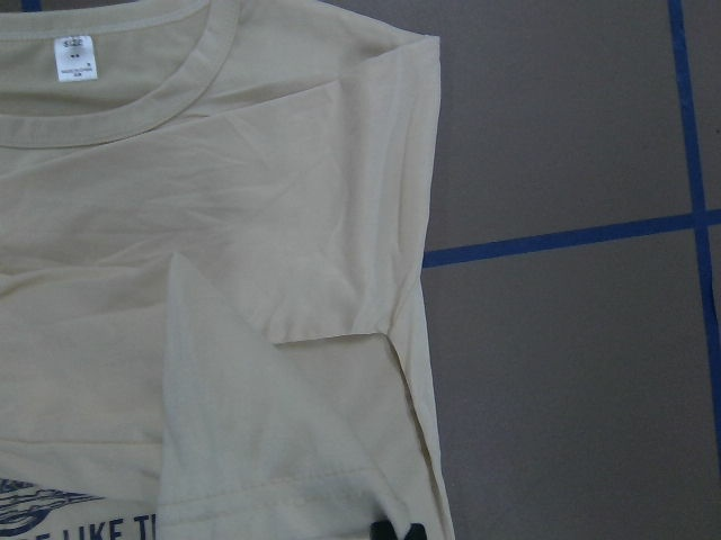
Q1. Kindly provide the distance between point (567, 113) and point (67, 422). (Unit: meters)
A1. 0.358 m

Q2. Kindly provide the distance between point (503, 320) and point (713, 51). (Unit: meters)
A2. 0.233 m

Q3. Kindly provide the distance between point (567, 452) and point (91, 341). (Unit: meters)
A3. 0.302 m

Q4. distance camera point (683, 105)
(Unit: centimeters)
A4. 34.8 cm

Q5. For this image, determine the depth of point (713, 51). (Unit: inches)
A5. 13.8 in

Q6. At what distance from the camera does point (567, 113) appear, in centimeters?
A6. 33.8 cm

